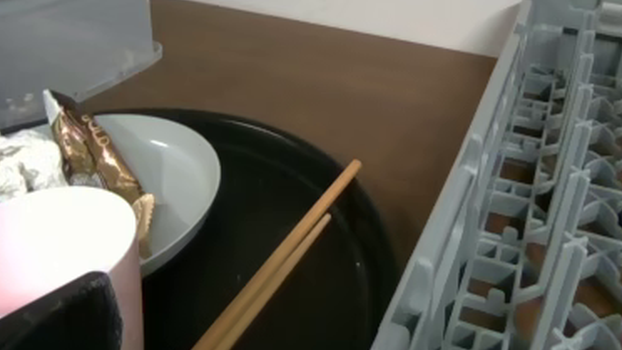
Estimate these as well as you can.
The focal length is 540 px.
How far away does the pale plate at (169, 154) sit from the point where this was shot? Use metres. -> About 0.41 m.
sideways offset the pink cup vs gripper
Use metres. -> 0.15 m to the left.
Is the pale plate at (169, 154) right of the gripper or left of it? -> Left.
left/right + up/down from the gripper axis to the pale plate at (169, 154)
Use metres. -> 0.16 m to the left / 0.13 m down.
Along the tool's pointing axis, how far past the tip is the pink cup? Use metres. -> About 0.13 m.
